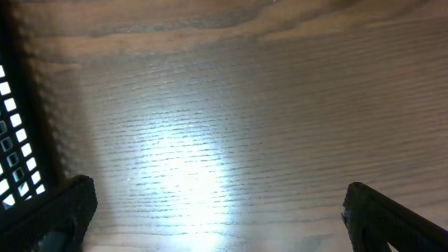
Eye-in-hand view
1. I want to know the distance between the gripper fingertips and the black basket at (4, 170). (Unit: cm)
16.7
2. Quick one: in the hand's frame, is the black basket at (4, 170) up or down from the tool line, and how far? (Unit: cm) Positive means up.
-4.5
